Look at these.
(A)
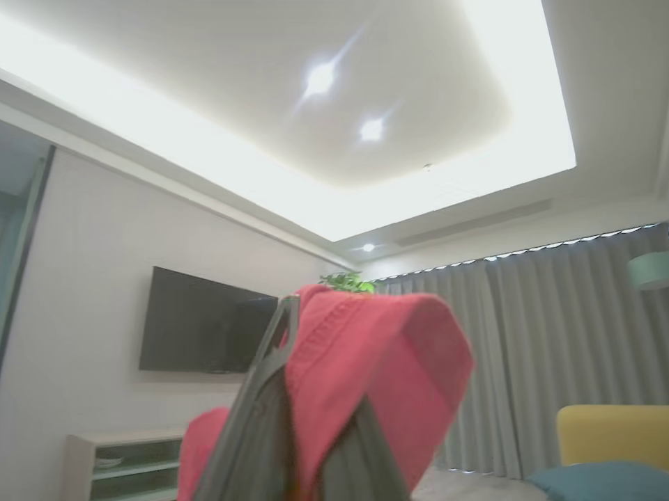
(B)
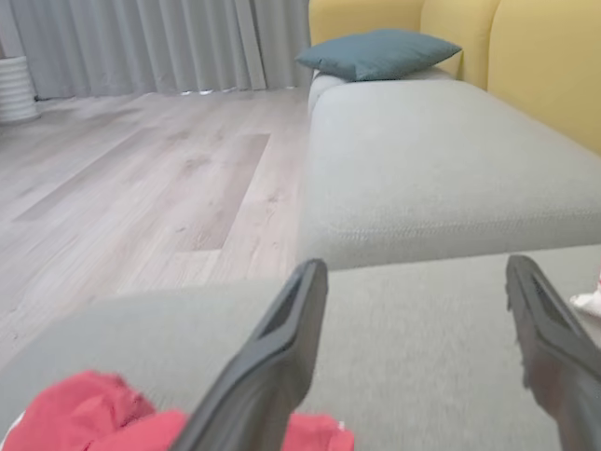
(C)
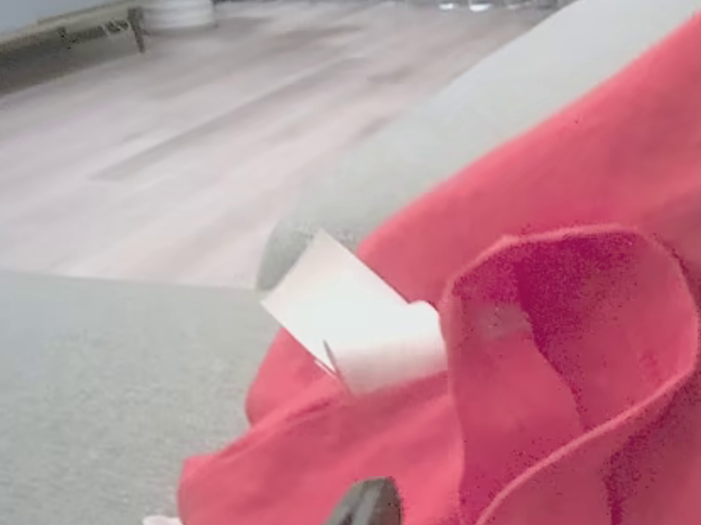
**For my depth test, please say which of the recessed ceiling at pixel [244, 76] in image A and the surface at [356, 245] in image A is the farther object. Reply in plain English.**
The surface at [356, 245] in image A sits farther back.

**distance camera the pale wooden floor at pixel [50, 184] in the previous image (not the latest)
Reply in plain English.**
I'd say 2.00 meters.

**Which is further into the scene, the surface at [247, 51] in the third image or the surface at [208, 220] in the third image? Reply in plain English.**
That would be the surface at [247, 51] in the third image.

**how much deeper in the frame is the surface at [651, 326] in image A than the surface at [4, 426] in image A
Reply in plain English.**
Around 1.32 meters, I think.

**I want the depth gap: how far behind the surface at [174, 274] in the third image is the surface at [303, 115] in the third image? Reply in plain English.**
0.85 meters.

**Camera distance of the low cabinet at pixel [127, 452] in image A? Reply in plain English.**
Roughly 1.71 meters from the viewpoint.

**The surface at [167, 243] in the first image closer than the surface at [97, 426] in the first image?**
No

